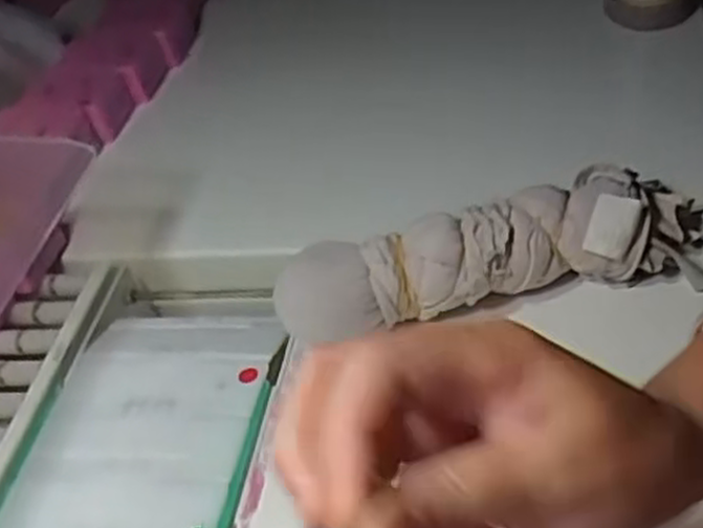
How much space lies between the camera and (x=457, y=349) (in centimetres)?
21.8

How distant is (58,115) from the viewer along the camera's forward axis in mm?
651

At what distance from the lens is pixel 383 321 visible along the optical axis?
1.446 feet

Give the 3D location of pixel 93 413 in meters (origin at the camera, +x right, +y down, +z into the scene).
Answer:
(-0.133, 0.081, 0.454)

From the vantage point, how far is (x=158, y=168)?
2.113 feet

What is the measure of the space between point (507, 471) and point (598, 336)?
25.9 centimetres

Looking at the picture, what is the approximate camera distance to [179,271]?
55.5cm

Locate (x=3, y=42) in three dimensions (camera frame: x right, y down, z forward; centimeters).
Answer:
(-26.0, -16.5, 70.3)

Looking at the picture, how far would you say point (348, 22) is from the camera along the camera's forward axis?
0.877 meters

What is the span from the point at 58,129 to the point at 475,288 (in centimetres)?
36.6

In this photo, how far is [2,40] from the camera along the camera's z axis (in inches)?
27.71

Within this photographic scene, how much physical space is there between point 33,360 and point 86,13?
447 mm

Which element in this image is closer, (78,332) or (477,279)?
(477,279)

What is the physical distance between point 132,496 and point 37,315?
0.575 feet

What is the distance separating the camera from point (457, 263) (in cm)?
42.4

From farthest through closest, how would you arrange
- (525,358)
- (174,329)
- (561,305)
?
(174,329), (561,305), (525,358)

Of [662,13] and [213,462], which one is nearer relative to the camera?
[213,462]

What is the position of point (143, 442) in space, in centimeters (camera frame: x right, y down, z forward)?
(-10.3, 9.2, 43.1)

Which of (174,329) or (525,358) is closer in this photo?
(525,358)

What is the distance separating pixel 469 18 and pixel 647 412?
70.5cm

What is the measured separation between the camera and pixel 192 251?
1.821ft

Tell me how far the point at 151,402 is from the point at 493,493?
287mm

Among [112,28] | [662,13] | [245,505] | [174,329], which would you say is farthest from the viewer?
[112,28]
